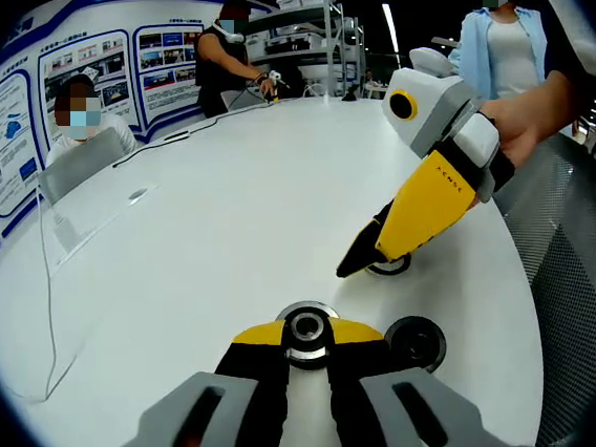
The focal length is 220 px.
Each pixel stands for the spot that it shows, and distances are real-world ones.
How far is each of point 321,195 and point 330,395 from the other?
0.226 m

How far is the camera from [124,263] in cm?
20.0

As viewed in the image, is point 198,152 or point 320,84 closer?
point 198,152

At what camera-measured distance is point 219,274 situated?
0.187 m

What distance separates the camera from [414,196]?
0.092 meters

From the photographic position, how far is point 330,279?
0.174m

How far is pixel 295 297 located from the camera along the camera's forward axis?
0.535ft

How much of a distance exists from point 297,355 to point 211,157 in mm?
454

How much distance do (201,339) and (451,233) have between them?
0.840 ft

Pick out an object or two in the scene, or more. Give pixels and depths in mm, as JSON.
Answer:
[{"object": "metal wheel", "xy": [307, 328], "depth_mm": 129}]

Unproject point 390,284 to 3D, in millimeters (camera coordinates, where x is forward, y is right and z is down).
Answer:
(162, 74, 49)

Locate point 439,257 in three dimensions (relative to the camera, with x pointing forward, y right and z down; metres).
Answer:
(0.177, 0.132, 0.033)

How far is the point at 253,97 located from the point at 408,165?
1464 mm

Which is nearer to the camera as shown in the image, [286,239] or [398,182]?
[286,239]

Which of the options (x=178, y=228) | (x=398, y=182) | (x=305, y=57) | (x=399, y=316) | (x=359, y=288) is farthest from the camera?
(x=305, y=57)

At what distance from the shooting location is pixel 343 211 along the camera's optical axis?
0.249 m

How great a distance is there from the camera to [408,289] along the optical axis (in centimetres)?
15.6

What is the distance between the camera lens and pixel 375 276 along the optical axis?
0.171m
